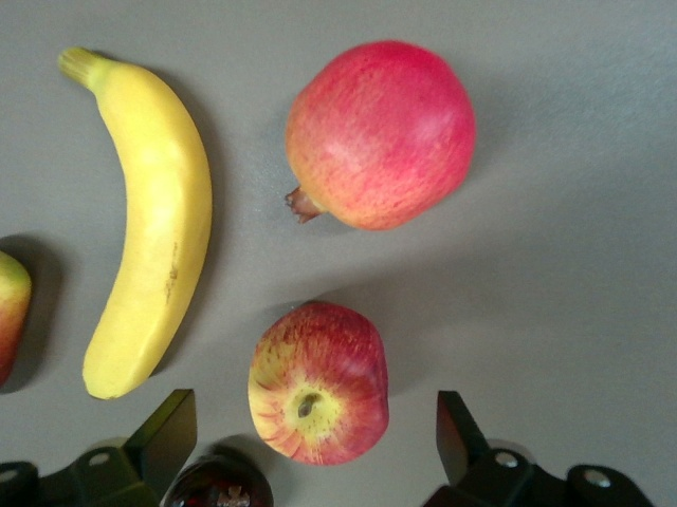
Would a rule saying the gripper must be to the right of the banana at (148, 222), in the camera's view, be satisfied?
Yes
Would you be wrong to say the banana at (148, 222) is in neither the centre nor the right of the picture?
No
